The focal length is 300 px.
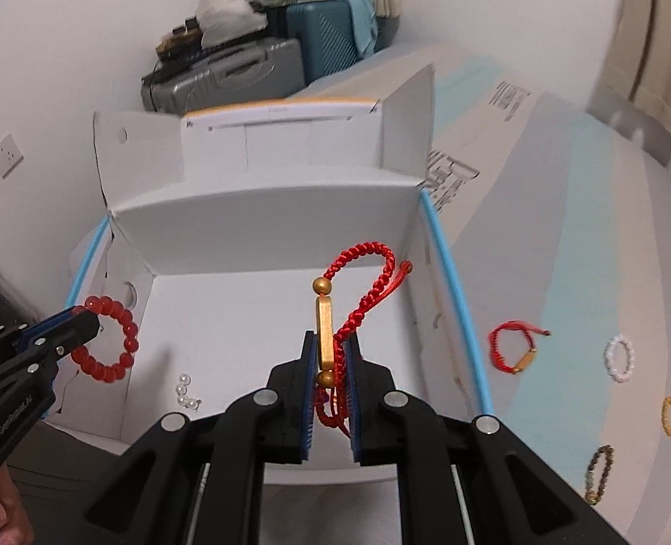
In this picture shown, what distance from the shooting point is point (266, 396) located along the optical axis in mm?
74

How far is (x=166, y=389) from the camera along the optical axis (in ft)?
0.865

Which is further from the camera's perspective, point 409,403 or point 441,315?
point 441,315

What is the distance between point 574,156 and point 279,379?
824 millimetres

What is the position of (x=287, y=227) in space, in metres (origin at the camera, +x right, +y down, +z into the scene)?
(-0.048, -0.045, 0.296)

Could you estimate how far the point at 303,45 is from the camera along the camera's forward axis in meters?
0.713

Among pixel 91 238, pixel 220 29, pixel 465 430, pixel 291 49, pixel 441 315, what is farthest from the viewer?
pixel 291 49

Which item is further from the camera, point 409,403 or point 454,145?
point 454,145

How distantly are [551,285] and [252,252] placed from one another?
38.6 centimetres

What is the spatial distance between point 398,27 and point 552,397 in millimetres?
1316

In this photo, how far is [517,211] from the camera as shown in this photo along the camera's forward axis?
41.2 cm

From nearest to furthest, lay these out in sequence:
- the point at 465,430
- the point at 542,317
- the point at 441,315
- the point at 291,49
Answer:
the point at 465,430 < the point at 441,315 < the point at 542,317 < the point at 291,49

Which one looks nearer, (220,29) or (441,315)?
(441,315)

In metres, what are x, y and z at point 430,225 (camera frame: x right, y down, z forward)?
(0.079, -0.039, 0.238)

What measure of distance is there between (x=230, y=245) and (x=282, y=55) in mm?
685

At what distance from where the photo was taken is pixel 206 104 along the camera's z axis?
0.585 m

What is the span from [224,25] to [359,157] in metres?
0.577

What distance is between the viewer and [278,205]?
0.894 ft

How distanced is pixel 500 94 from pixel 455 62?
0.221 meters

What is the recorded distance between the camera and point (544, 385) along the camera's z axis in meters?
0.250

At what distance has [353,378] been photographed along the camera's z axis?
87mm

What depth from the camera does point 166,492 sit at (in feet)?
0.134

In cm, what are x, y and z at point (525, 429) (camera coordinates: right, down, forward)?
(19.4, 16.0, 22.7)
